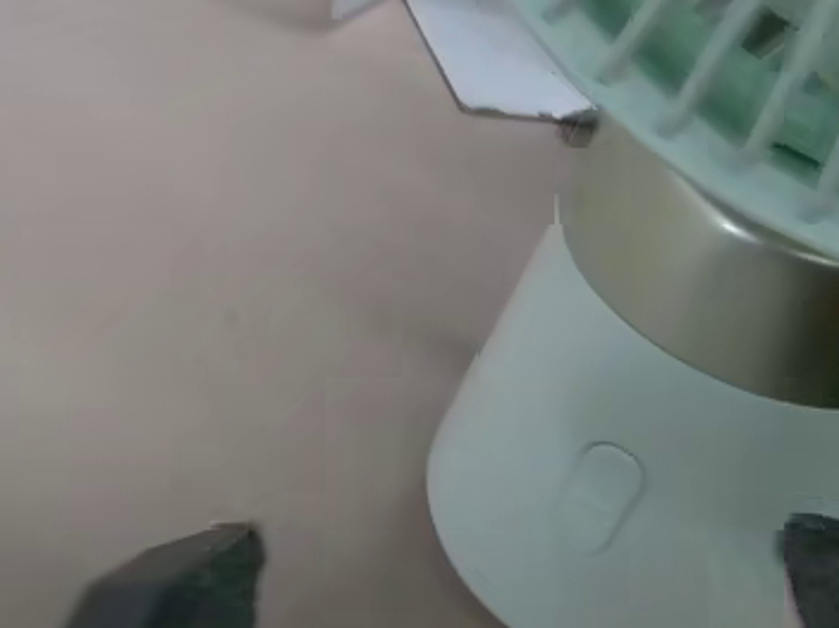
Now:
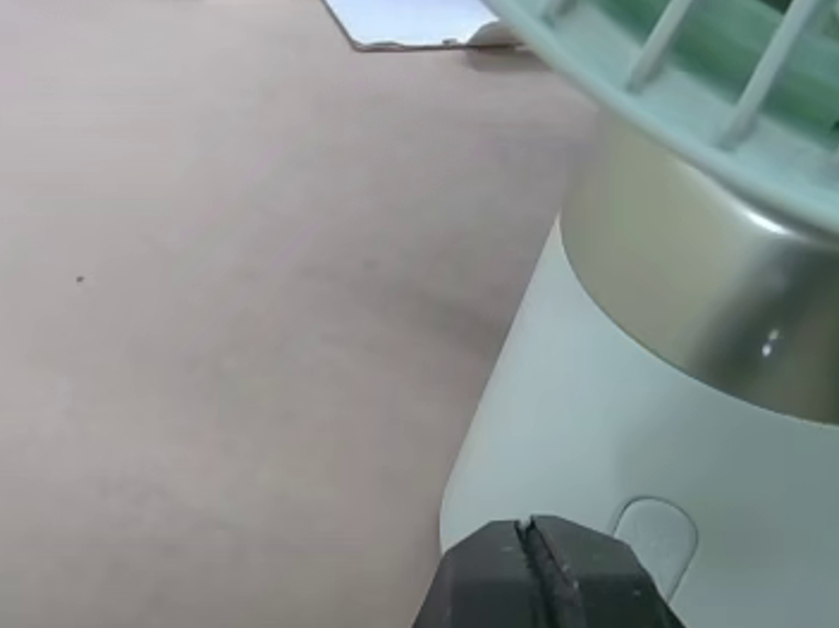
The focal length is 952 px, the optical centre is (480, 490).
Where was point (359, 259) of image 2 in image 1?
[466, 327]
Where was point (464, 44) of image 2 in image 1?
[557, 119]
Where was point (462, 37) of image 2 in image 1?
[556, 112]
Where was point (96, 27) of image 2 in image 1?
[230, 53]
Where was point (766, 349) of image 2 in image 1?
moved
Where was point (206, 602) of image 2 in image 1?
out of view
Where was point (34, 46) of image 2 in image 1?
[175, 66]
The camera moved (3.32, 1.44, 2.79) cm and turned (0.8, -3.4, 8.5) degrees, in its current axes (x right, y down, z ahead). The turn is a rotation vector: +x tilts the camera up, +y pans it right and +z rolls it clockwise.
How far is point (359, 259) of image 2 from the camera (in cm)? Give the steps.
In image 1: (466, 327)
Lens distortion: small
With the camera's turn undone = (466, 327) rotated by (-0.8, 3.4, -8.5) degrees = (499, 340)
Parallax in x = 499 - 359 = 140 px
Pixels from centre = 499 - 480 = 19 px
Depth = (focal length · move right - pixels from centre · move ahead) / parallax = (952 · 3.32 - 19 · 2.79) / 140 = (3160.64 - 53.01) / 140 = 3107.63 / 140 = 22.2 cm
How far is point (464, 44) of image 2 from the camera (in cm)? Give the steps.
In image 1: (557, 119)
Lens distortion: small
With the camera's turn undone = (557, 119) rotated by (-0.8, 3.4, -8.5) degrees = (559, 121)
Parallax in x = 559 - 464 = 95 px
Pixels from centre = 559 - 480 = 79 px
Depth = (focal length · move right - pixels from centre · move ahead) / parallax = (952 · 3.32 - 79 · 2.79) / 95 = (3160.64 - 220.41) / 95 = 2940.23 / 95 = 30.9 cm
